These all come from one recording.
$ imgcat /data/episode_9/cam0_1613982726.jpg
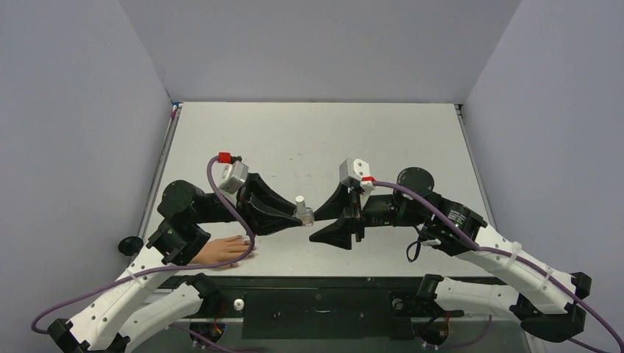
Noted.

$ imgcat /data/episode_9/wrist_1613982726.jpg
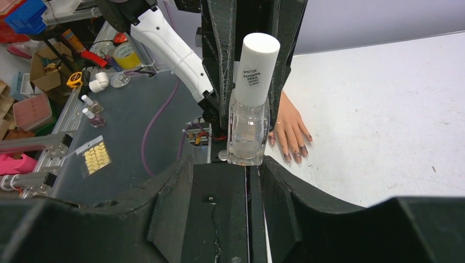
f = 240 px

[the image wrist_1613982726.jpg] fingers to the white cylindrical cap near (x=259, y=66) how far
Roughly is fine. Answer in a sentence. Measured from the fingertips, the white cylindrical cap near (x=259, y=66) is 7 cm away.
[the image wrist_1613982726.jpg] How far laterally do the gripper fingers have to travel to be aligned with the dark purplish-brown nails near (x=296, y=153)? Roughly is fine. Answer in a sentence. Relative to the jaws, the side-to-side position of the dark purplish-brown nails near (x=296, y=153) is 15 cm to the right.
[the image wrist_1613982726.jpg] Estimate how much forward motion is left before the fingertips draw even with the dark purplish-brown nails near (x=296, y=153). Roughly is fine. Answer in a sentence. The forward distance from the fingertips along the gripper's pointing direction to the dark purplish-brown nails near (x=296, y=153) is 22 cm.
